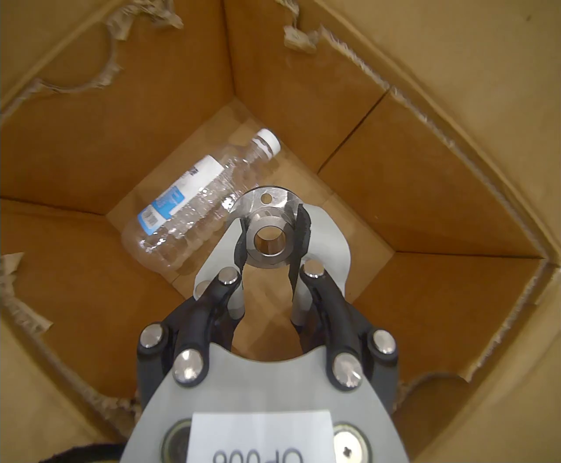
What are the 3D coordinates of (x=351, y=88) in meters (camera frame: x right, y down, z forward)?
(0.052, -0.088, 0.132)

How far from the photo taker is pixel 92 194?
20.5cm

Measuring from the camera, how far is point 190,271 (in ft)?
0.815

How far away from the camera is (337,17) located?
0.356ft

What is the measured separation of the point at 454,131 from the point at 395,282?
160 mm

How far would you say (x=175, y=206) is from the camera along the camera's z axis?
0.635 feet

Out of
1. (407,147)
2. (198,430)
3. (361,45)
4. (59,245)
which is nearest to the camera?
(198,430)

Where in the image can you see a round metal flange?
(267,237)

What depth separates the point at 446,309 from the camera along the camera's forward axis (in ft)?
0.467

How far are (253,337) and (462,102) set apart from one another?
0.890ft

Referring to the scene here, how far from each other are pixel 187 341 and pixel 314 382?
0.126 feet

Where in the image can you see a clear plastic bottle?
[192,197]

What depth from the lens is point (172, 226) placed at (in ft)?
0.648

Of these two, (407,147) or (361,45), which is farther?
(407,147)

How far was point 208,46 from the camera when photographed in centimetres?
18.0

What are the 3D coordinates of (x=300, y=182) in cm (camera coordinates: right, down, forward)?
(3.5, -5.2, 26.2)

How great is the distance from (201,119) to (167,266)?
0.581 feet

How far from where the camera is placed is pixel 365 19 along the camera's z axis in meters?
0.103

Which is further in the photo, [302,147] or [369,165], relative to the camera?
[302,147]
